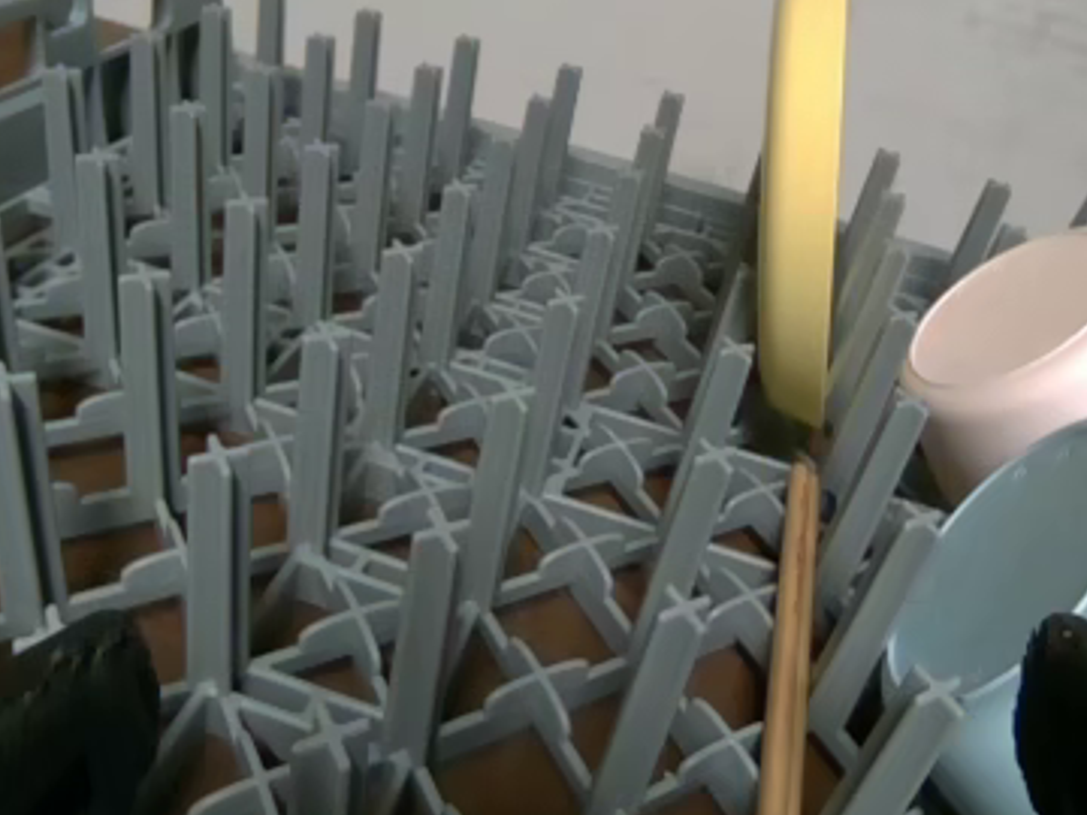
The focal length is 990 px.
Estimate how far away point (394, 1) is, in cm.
61.7
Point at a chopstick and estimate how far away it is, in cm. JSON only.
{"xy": [780, 807], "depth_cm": 24.0}
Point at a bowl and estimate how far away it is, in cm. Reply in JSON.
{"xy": [1082, 333], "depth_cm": 30.7}
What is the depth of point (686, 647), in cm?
20.4
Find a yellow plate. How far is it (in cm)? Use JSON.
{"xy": [813, 4], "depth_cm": 28.9}
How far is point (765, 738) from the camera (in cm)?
26.0
